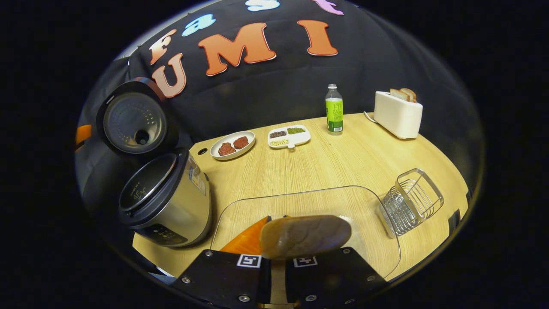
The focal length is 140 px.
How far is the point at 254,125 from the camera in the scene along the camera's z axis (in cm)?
74.1

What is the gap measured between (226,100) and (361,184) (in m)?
0.717

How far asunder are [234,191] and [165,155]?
216mm

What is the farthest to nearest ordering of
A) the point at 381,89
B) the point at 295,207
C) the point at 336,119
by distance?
the point at 381,89 → the point at 336,119 → the point at 295,207

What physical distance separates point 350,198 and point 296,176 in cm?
15.2

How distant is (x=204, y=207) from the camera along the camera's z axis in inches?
9.08

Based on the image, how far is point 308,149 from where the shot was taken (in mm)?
438

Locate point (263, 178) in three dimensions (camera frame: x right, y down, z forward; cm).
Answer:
(-3.3, 6.6, 36.8)

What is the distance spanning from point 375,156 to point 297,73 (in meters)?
0.535

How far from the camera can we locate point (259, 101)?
641 millimetres

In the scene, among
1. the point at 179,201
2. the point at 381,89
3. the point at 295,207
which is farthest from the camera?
the point at 381,89

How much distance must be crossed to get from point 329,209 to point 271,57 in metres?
0.702

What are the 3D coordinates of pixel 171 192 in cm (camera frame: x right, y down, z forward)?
(-16.7, 6.3, 16.4)

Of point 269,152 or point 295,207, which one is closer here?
point 295,207

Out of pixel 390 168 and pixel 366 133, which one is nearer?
pixel 390 168

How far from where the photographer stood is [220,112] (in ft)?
2.235

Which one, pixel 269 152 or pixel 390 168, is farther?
pixel 269 152

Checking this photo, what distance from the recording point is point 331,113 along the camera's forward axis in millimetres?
427

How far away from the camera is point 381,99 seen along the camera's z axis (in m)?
0.389

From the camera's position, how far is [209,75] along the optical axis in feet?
1.712

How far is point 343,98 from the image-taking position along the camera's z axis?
0.605 m

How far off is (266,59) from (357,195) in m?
0.694

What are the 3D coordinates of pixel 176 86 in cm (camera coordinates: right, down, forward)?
(-57.4, -46.1, 52.1)
